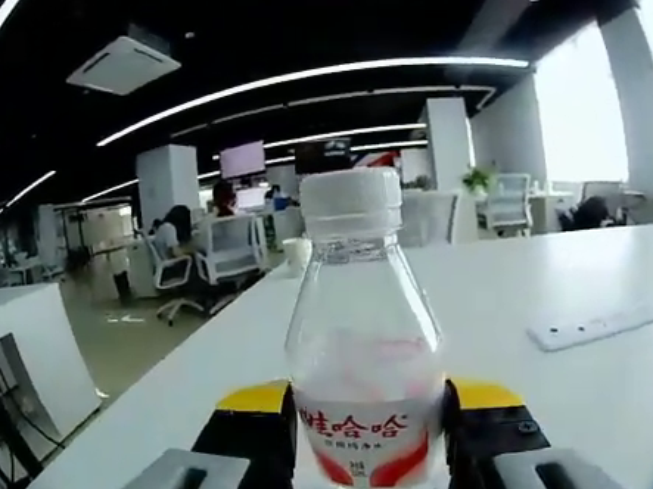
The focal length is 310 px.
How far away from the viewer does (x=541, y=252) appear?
58.9 centimetres

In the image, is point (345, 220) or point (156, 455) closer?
point (345, 220)

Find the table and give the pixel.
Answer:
(596,374)

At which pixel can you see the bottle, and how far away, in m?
(357,374), 0.083 m

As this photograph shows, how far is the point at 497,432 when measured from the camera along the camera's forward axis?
0.062 m

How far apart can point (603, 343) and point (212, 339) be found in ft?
1.597

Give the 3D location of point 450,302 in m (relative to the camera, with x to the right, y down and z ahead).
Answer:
(0.178, 0.084, 0.421)

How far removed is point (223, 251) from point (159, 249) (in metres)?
0.684

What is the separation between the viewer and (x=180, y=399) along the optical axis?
0.263 metres

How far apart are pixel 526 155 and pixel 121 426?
5.158m

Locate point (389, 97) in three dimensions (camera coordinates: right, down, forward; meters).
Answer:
(1.101, -2.688, 5.189)

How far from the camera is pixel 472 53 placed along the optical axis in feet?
11.071

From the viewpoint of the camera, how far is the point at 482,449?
0.057 meters

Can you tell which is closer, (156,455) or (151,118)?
(156,455)

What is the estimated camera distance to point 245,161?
3.170 meters

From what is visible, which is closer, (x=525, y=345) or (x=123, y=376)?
(x=525, y=345)

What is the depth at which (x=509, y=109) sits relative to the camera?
423.6 centimetres

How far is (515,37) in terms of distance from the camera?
2.866 metres

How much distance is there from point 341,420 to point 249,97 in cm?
537.7
